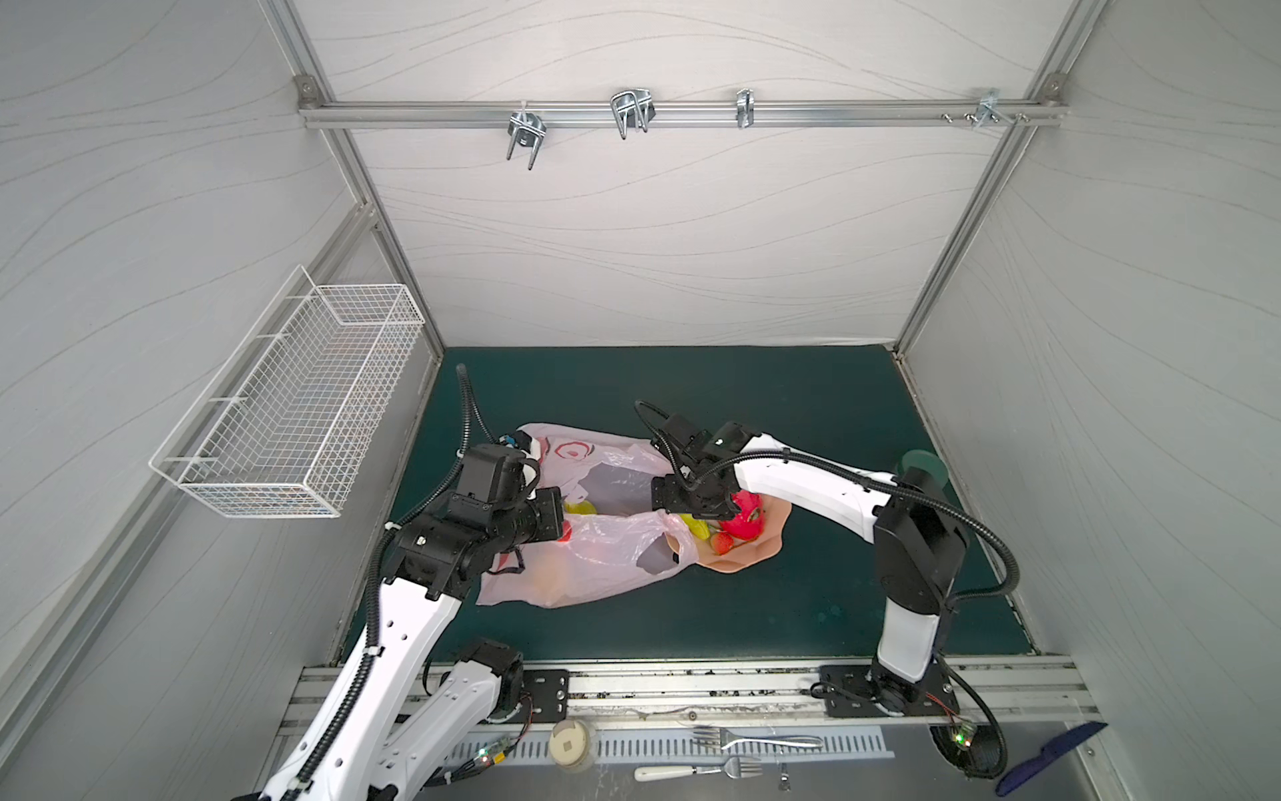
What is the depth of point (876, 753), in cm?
71.2
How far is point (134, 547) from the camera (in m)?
0.500
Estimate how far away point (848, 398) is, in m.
1.156
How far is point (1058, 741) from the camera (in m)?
0.715
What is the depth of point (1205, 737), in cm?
59.8
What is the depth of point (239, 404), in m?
0.629
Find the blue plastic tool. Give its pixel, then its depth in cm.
(1048, 753), 70.3 cm
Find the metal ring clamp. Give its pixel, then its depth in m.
(745, 115), 0.802 m
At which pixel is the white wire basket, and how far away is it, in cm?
(289, 422), 70.0 cm
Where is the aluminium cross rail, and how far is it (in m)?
(311, 112), 0.787 m
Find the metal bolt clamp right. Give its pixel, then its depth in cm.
(988, 107), 78.8 cm
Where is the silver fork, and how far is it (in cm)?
(711, 737), 71.2 cm
